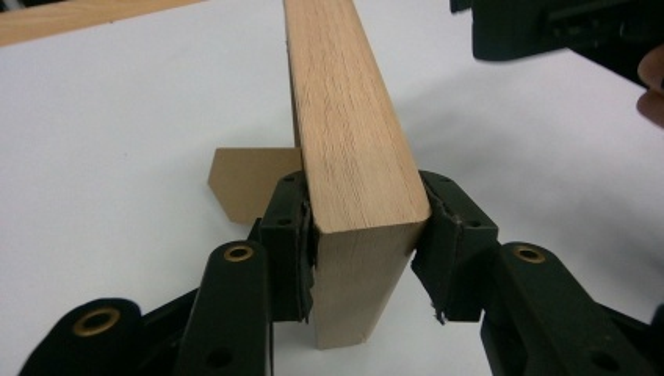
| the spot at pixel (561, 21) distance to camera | 10.4 centimetres |
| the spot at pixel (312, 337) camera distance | 17.3 centimetres |
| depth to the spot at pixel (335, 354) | 17.0 centimetres |
